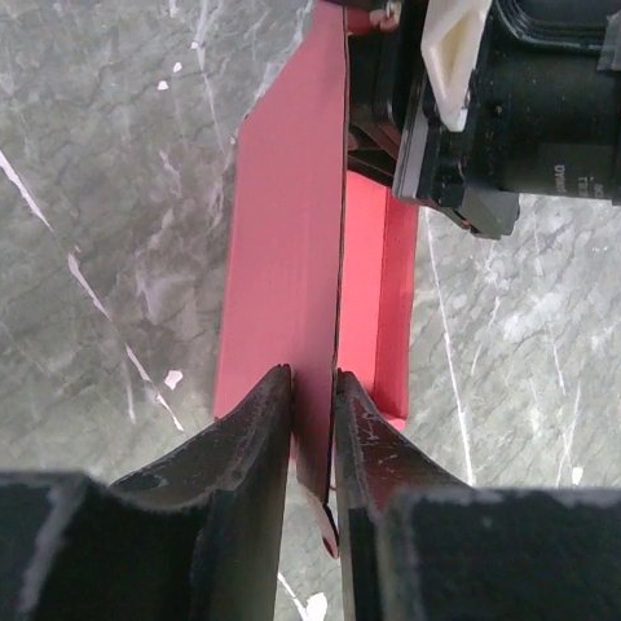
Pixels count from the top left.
Q: How far ahead of the fingertips, along the approach axis, is the paper box at pixel x=287, y=247 (m)? Digits only.
A: 0.039
Q: Relative to my fingertips, how far to the side is the paper box at pixel x=287, y=247 (m)? Digits only. Count right as positive.
A: -0.009
